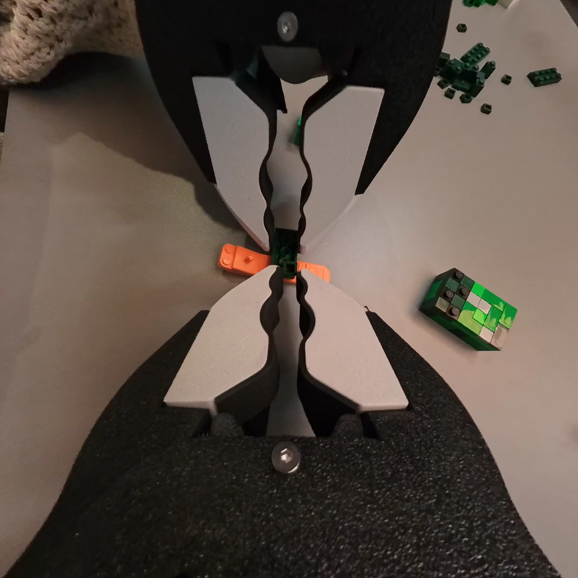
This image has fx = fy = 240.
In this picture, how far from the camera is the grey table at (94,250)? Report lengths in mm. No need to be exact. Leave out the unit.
156
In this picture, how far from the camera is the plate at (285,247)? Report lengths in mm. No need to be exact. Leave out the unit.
156
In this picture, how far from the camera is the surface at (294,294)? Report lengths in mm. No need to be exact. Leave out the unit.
163
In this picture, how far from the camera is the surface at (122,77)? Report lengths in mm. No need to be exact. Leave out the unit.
194
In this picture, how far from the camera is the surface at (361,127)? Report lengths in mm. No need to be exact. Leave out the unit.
92
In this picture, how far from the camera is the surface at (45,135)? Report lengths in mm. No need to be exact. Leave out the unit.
174
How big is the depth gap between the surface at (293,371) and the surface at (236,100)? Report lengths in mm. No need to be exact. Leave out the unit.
62
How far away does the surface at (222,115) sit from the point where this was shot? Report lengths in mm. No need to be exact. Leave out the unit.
92
